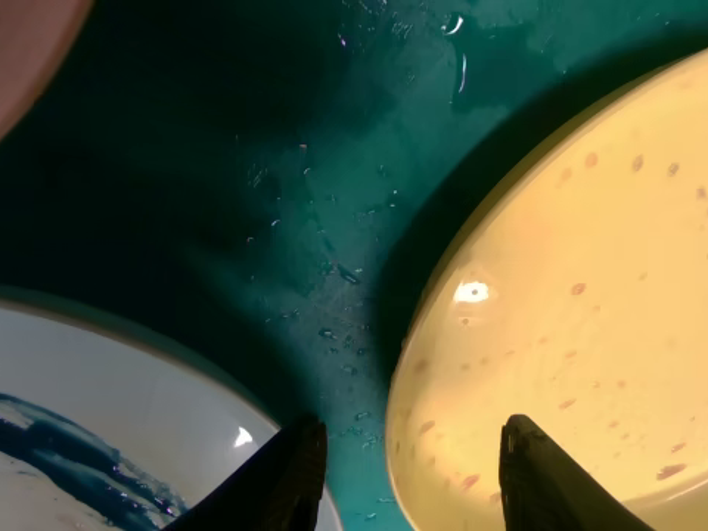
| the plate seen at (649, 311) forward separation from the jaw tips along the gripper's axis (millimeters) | 45 |
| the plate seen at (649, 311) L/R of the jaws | right |
